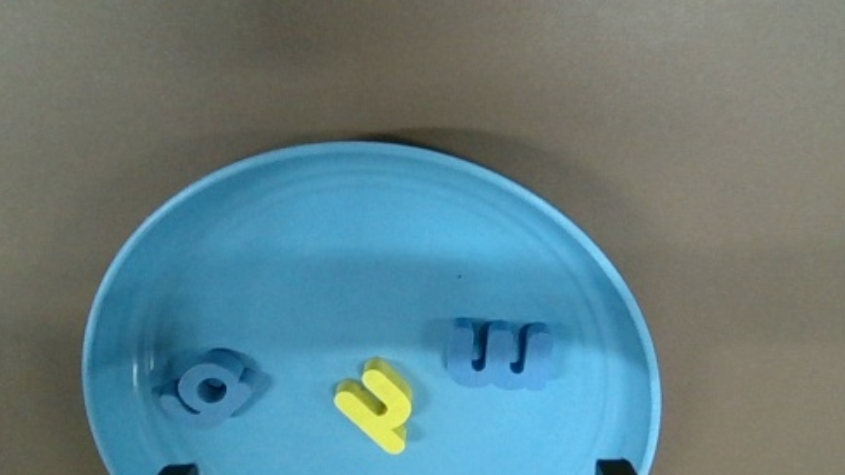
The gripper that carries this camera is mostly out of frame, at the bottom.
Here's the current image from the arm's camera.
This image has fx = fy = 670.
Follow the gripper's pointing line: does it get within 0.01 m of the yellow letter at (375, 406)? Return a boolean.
false
